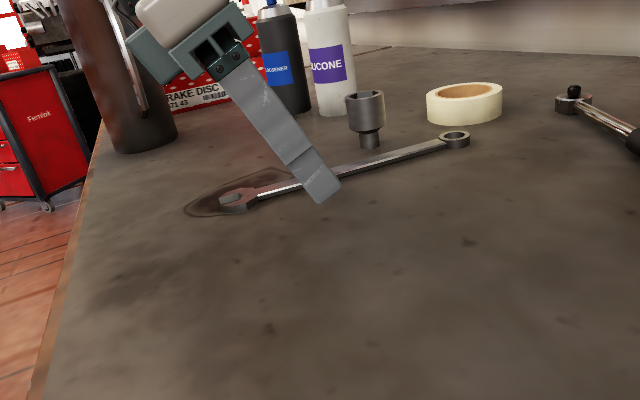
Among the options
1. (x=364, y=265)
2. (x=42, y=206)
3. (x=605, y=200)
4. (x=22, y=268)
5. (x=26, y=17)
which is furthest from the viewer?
(x=26, y=17)

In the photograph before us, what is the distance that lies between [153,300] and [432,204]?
0.220 metres

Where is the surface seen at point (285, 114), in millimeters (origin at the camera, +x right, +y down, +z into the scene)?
(-24, -58, 290)

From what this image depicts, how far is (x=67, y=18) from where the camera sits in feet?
1.865

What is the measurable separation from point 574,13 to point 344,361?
0.780 m

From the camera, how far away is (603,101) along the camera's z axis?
49.7cm

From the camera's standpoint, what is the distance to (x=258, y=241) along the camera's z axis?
1.101 feet

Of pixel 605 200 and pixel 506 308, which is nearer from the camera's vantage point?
pixel 506 308

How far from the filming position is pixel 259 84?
0.277m

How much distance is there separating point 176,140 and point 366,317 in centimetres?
53.0

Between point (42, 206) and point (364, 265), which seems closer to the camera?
point (364, 265)

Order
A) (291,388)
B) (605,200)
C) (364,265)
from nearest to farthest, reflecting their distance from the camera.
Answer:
1. (291,388)
2. (364,265)
3. (605,200)

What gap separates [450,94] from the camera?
0.560 meters

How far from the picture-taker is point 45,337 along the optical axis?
0.893ft

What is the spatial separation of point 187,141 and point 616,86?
1.956 feet

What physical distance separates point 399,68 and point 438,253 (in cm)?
71.3

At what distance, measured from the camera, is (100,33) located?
570mm

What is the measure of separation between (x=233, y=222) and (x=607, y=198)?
292mm

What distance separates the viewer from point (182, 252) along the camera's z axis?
341mm

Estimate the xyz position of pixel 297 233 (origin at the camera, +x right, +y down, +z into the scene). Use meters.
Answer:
(-0.018, 0.027, 0.337)

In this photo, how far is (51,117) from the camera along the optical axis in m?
3.030

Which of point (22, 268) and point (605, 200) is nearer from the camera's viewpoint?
point (605, 200)

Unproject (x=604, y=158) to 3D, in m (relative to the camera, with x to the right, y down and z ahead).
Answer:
(0.244, -0.036, 0.364)
